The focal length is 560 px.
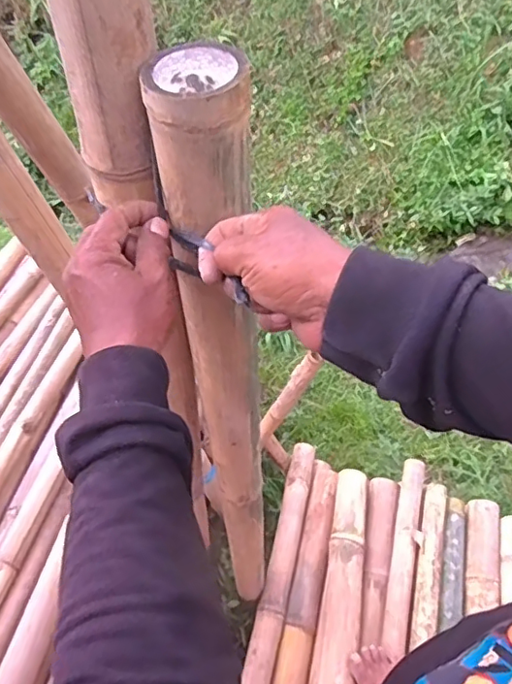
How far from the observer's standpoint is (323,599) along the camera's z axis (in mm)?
1411

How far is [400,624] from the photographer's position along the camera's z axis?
1320mm

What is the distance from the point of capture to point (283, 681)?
131.6 centimetres

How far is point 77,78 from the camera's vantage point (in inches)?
14.88

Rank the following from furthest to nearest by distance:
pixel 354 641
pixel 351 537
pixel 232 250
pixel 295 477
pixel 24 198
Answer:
pixel 295 477 → pixel 351 537 → pixel 354 641 → pixel 24 198 → pixel 232 250

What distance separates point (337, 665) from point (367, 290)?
1.205 meters

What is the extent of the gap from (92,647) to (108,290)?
21.2 centimetres

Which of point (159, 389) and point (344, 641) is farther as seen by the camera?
point (344, 641)

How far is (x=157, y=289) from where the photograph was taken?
0.388 metres

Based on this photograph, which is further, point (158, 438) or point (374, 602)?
point (374, 602)

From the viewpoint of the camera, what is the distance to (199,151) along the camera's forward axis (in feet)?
1.228

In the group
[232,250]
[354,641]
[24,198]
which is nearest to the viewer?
[232,250]

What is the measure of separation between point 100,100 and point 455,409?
0.307m

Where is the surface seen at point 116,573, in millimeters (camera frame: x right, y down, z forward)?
(-70, 117, 283)

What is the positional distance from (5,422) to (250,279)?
1.403 metres

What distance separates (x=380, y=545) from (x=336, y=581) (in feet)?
0.515

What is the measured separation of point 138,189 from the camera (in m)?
0.440

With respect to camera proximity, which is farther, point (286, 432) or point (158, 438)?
point (286, 432)

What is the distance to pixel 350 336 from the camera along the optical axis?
1.067 ft

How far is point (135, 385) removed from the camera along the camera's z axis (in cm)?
35.4

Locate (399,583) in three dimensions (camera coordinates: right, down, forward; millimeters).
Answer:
(352, 594, 1385)

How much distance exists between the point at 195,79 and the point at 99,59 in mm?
62

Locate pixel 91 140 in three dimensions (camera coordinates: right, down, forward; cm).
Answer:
(-12.2, -15.0, 41.5)
